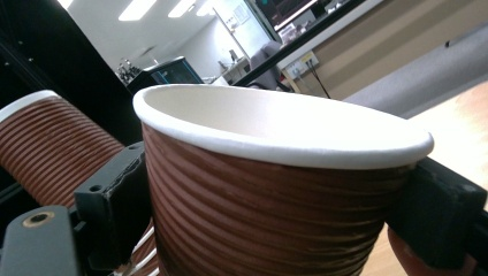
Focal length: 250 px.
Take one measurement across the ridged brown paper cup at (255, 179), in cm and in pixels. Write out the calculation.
Real size ≈ 6.5 cm
Edge pixels: (150, 179), (405, 179)
Size in the image = 405 − 150 = 255 px
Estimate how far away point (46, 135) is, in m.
0.184
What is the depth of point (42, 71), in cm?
129.6
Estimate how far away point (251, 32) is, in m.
3.678
